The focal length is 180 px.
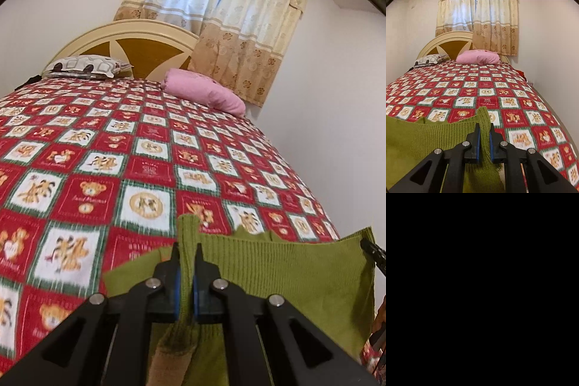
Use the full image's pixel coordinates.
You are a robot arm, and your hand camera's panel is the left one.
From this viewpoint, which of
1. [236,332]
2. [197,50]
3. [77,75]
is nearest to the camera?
[236,332]

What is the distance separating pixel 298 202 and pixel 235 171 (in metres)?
0.220

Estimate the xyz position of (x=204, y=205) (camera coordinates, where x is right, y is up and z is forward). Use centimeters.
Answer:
(1.9, -2.1, 31.4)

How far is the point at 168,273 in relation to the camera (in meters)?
0.085

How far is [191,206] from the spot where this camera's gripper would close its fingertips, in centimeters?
17.3

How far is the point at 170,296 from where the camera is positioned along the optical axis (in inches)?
2.77

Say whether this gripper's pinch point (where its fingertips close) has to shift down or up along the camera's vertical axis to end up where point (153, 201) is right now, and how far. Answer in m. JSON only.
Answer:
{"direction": "up", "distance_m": 0.030}

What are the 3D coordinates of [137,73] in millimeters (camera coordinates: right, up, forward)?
(-434, 966, 1184)

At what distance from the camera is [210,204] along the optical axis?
0.322m

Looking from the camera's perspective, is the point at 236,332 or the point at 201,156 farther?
the point at 201,156

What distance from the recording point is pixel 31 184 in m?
0.203

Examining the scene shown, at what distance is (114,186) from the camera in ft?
0.882

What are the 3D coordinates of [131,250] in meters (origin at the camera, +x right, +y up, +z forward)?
(-0.074, -0.068, 0.202)

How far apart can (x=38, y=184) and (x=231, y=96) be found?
44.07 inches

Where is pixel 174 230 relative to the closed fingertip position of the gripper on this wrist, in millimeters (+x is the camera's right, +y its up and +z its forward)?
(-20, -10, 120)

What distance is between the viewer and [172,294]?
7.2 centimetres

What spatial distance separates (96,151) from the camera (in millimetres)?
325

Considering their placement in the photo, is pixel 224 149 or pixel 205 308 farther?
pixel 224 149

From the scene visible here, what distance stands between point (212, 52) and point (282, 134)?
1105 mm

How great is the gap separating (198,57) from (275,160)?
1.089 meters

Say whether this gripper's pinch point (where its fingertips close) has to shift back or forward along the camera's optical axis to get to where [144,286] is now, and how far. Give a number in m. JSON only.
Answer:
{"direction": "back", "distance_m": 0.056}

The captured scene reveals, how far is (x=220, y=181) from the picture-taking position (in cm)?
38.8

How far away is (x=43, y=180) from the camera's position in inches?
8.67

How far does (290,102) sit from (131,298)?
2095 millimetres

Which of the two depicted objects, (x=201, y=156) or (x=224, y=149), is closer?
(x=201, y=156)

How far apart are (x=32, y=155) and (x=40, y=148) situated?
29 mm

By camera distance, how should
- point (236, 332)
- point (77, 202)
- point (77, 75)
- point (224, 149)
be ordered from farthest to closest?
point (77, 75)
point (224, 149)
point (77, 202)
point (236, 332)
